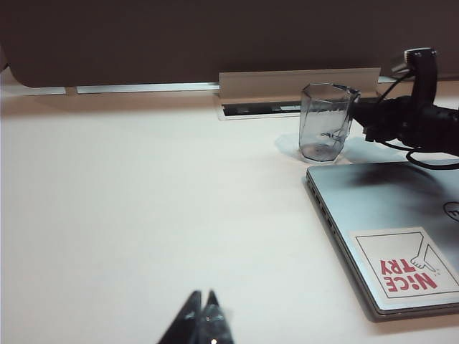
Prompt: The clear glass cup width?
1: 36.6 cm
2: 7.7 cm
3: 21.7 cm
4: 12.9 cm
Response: 2

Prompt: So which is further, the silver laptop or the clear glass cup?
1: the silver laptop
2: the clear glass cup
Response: 2

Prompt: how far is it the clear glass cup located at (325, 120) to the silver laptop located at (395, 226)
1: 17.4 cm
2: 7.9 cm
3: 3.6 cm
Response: 1

